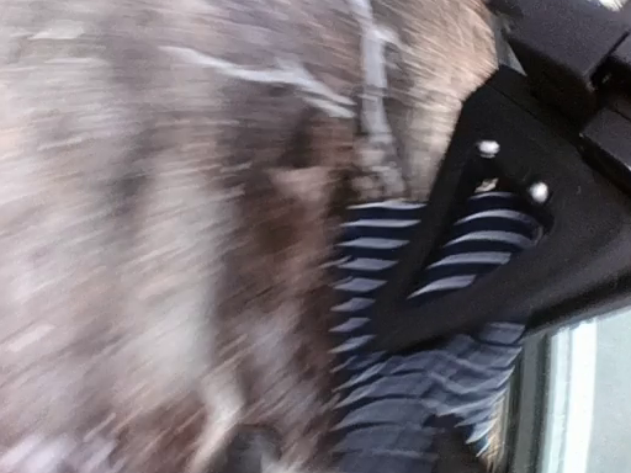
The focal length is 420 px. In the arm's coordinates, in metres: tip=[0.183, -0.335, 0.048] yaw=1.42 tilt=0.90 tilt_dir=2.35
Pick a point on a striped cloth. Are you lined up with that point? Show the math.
Striped cloth: at (397, 399)
Going straight down, the gripper lands at: (282, 416)
Offset right in the image ≈ 0.024 m
Offset up in the image ≈ 0.006 m
Image right, in the arm's axes = (cos(yaw), sin(yaw)) = (cos(1.42), sin(1.42)) = (0.150, 0.989)
Image up, in the arm's axes = (-sin(yaw), cos(yaw)) = (-0.989, 0.150)
Move = offset right · image right + offset up · image up = 0.024 · (0.150, 0.989) + 0.006 · (-0.989, 0.150) = (-0.002, 0.025) m
Target = tip + move = (0.183, -0.335) + (-0.002, 0.025) = (0.181, -0.310) m
Length of the move = √((-0.002)² + 0.025²) = 0.025 m
Lined up (within 0.02 m)? 0.025 ≥ 0.02, so no
